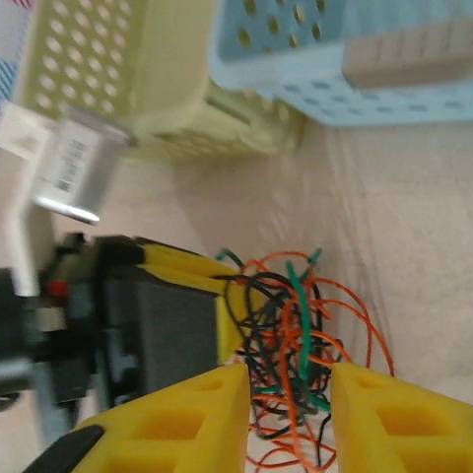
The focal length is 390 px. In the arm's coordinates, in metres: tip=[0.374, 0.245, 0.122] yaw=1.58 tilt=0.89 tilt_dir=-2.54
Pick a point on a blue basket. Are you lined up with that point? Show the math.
Blue basket: at (258, 48)
Where the gripper would land if lowered vertically: (417, 358)
Gap right in the picture ≈ -0.036 m
Gap up in the picture ≈ 0.134 m
Picture right, in the arm's axes = (cos(yaw), sin(yaw)) = (cos(1.58), sin(1.58)) = (-0.009, 1.000)
Picture up, in the arm's axes = (-sin(yaw), cos(yaw)) = (-1.000, -0.009)
Move = gap right * picture right + gap up * picture up = -0.036 * (-0.009, 1.000) + 0.134 * (-1.000, -0.009) = (-0.134, -0.037) m
Target = tip + move = (0.374, 0.245) + (-0.134, -0.037) = (0.240, 0.208) m
Length of the move = sqrt((-0.134)^2 + (-0.037)^2) = 0.139 m
Lined up (within 0.02 m)? 0.139 >= 0.02, so no
